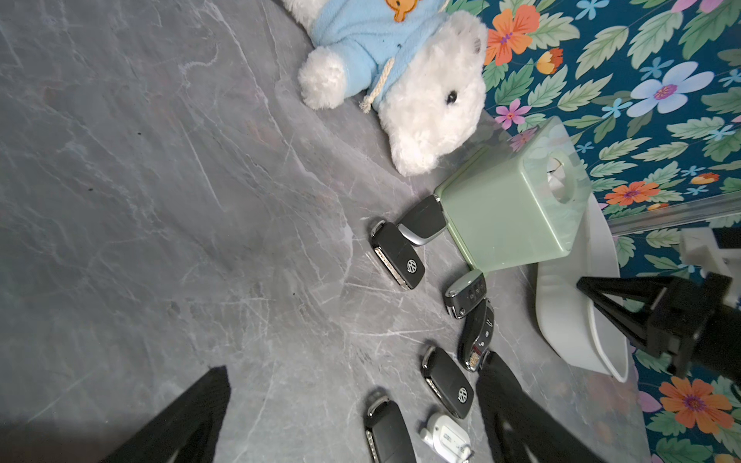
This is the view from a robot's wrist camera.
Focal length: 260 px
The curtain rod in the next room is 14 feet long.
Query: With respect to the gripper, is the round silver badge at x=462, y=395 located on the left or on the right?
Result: right
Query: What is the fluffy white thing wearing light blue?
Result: A stuffed toy animal
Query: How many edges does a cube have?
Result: 12 edges
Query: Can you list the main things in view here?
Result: Car keys, a plush toy, a green box, a white container, a robot gripper and floral wallpaper
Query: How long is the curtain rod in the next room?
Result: 14 feet
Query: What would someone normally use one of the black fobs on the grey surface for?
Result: They are normally used to lock, unlock or start a car.
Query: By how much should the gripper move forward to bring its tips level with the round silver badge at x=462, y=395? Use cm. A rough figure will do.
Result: 9
